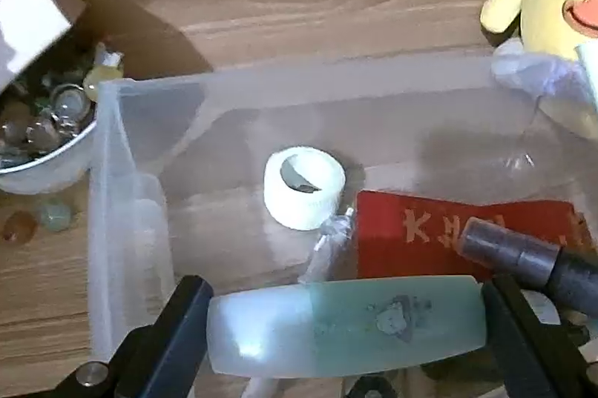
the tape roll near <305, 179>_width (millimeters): 38
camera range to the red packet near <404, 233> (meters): 0.212
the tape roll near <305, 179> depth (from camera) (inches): 9.0
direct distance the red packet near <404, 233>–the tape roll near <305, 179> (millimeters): 57
